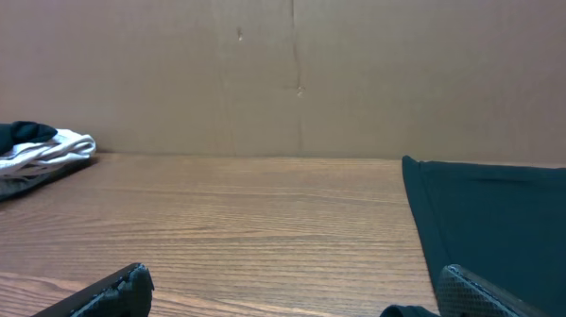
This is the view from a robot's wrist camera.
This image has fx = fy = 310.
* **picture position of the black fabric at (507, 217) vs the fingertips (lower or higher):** higher
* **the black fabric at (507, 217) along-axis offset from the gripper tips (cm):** 27.7
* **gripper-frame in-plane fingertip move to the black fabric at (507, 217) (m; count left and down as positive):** -0.288, 0.160
